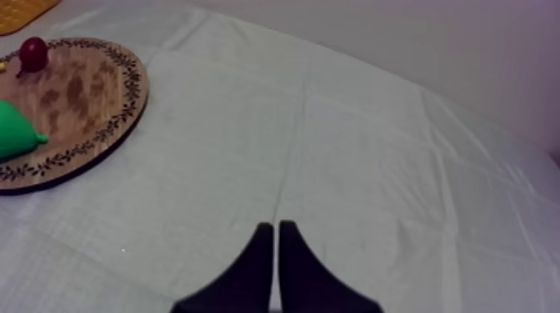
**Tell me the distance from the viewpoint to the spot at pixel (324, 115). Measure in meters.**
The camera is 0.454 meters from the spot at pixel (324, 115).

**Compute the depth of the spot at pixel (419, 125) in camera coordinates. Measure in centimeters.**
The depth is 51.2 centimeters.

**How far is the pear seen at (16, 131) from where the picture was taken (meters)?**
Around 0.256 meters.

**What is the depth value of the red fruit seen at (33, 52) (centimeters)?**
The red fruit seen at (33, 52) sits about 34.7 centimeters away.

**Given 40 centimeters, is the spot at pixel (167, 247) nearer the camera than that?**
yep

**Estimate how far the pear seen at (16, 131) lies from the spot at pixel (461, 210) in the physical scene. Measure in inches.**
It comes to 21.7 inches.

